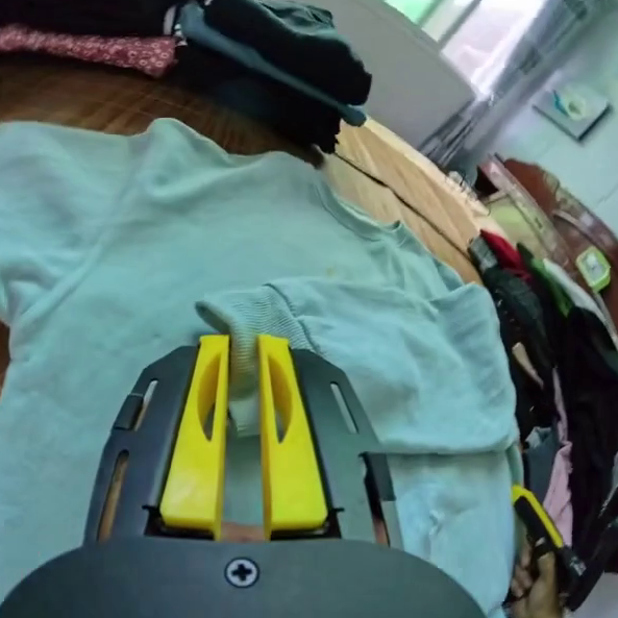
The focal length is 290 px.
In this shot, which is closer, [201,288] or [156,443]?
[156,443]

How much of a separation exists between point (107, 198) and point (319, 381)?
26.5cm

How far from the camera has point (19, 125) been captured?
0.629 feet

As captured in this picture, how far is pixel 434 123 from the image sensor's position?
2474 mm

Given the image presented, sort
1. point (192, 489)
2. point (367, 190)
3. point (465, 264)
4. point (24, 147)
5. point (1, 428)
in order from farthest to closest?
1. point (465, 264)
2. point (367, 190)
3. point (24, 147)
4. point (1, 428)
5. point (192, 489)

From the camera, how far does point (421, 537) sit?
0.761ft

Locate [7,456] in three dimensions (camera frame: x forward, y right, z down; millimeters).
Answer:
(85, -155, 76)

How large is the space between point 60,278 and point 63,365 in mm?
64

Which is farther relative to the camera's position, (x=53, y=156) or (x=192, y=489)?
(x=53, y=156)

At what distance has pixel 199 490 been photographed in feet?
0.189

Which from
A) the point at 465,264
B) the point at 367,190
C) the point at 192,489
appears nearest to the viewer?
the point at 192,489

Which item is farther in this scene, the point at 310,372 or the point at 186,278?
the point at 186,278

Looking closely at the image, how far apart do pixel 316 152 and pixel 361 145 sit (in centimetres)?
38.1

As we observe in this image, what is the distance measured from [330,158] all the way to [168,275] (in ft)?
1.846

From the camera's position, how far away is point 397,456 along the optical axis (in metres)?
0.276

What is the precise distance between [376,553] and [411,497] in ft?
0.860

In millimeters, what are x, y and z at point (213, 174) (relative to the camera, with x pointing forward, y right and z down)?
(318, -106, -162)

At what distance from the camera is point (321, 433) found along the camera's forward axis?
80mm

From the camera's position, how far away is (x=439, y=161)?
2.654 metres

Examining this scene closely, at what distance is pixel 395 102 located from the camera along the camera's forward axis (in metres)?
2.309

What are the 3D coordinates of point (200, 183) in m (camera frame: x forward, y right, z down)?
(0.296, -0.113, -0.141)

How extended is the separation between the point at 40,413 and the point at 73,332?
5.7 centimetres

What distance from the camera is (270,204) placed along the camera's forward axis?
1.205 ft
